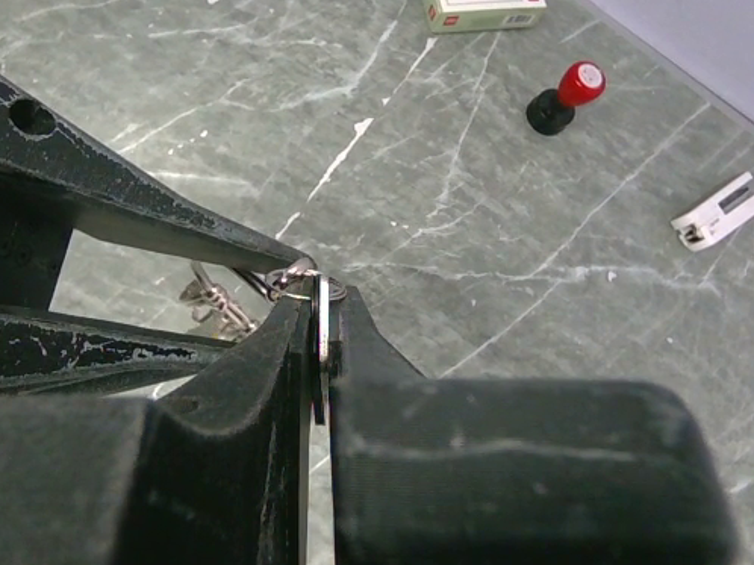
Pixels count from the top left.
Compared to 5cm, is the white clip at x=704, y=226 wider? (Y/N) N
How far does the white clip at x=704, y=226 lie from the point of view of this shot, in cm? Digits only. 54.6
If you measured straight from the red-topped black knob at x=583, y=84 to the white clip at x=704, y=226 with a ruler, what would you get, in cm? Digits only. 18.2
